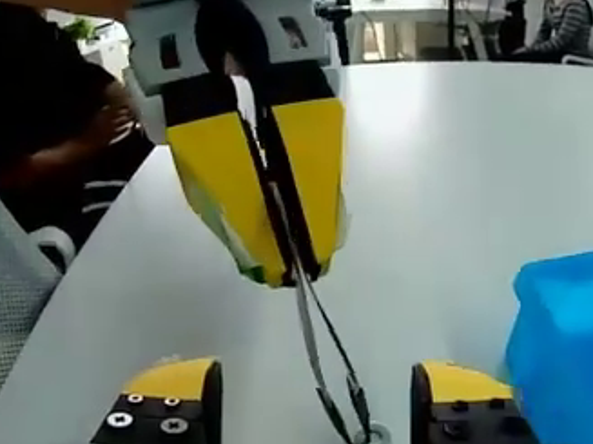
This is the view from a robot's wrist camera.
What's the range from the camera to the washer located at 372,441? 139 millimetres
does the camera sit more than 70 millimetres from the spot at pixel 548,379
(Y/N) Y
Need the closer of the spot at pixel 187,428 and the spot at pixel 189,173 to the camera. The spot at pixel 187,428
